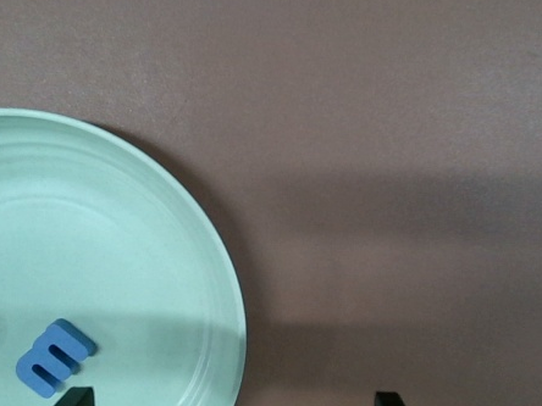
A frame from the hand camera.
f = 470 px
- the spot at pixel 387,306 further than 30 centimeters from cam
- no
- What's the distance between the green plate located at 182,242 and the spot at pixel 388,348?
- about 11.8 centimeters
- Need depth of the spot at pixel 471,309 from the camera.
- about 23.8 centimeters
